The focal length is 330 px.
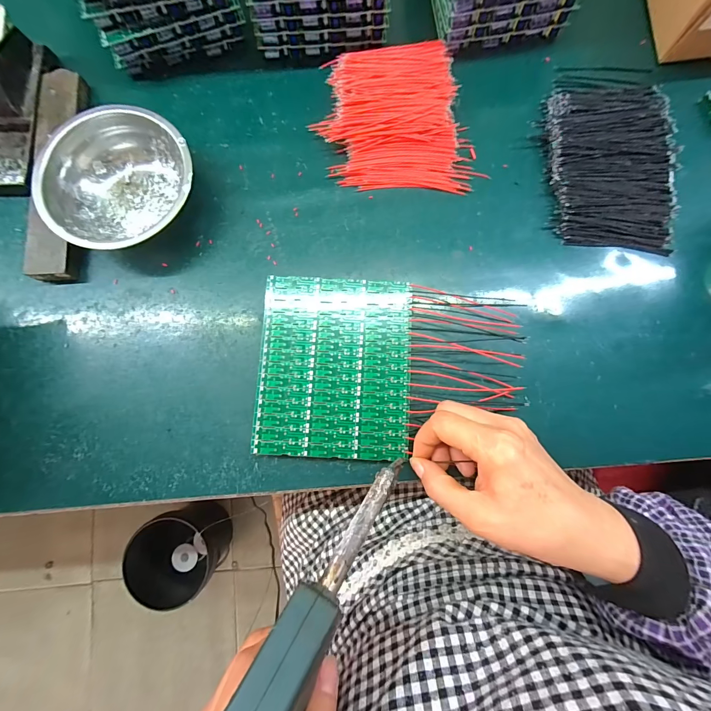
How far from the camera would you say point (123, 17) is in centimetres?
28.6

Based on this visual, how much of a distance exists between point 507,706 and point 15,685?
131.5cm

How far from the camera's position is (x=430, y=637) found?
0.706ft

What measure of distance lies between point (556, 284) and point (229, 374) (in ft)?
0.991

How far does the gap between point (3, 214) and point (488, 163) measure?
0.460 metres

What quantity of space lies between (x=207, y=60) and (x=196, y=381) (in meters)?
0.324

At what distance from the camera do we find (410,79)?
306 mm

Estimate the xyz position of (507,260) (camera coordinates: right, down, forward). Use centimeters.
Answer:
(13.8, -8.7, 30.0)

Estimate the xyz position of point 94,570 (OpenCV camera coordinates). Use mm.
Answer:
(-699, 574, 882)

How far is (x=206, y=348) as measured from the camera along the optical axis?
29.2cm

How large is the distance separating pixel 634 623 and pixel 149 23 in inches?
23.40

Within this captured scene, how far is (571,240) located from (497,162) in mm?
101

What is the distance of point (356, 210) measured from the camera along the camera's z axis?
1.022ft

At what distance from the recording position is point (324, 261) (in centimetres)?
30.4

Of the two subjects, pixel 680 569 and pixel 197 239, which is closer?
pixel 680 569

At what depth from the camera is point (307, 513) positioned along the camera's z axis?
37.8 cm

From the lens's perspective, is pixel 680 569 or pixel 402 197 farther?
pixel 402 197

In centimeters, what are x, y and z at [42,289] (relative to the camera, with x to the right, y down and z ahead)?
(-28.4, -5.9, 29.9)

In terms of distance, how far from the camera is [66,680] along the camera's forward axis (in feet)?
2.761

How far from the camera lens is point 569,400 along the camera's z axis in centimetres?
28.0
